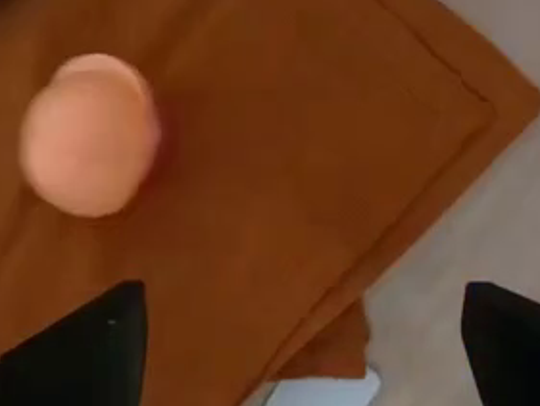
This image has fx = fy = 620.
1. Given 0.5 m, is the peach-coloured fruit at [89, 135] nearer the camera than that?
Yes.
2. Is the orange cloth at [266, 145] in excess of 0.1 m from the lens?
Yes.
3. Please tell me the depth of point [12, 274] as seen from the camera. Roughly is fine.
0.25 m.
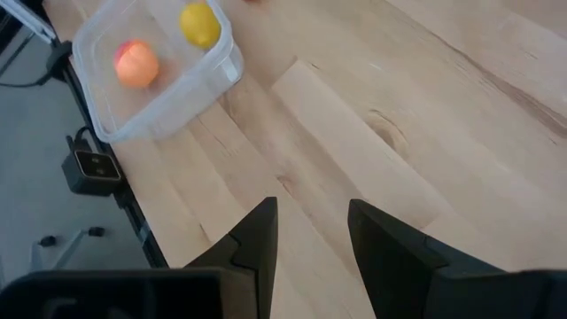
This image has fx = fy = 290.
4. Given 0.092 m, is point [494, 22] nearer the camera than that?
No.
5. Is the pink peach at [135, 65] in excess of 0.1 m from the lens?
Yes.
6. Please tell me the depth of the yellow lemon at [199, 25] as seen from the camera. Roughly is fine.
0.30 m.
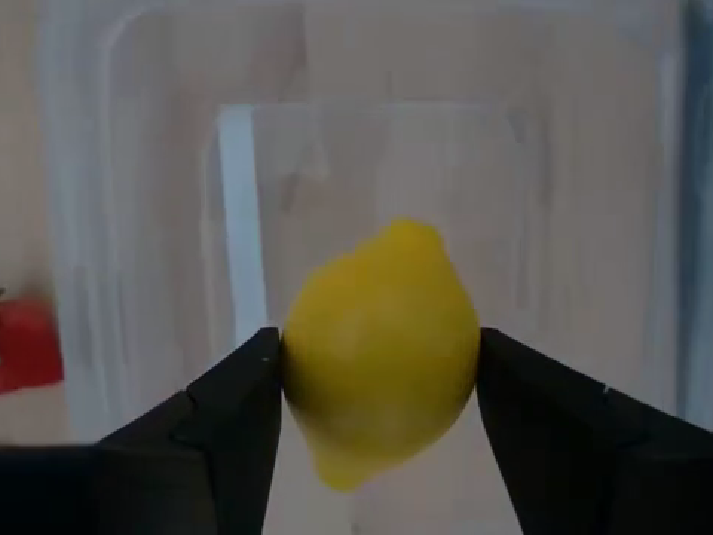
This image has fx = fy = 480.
7. Given 0.4 m, is point [82, 278] nearer the camera than that?
Yes.
8. Is the yellow lemon at [379, 354] in excess of 0.2 m from the lens?
No.
9. Please tell me the depth of point [585, 366] as seen from the camera. Roughly is fine.
0.21 m.
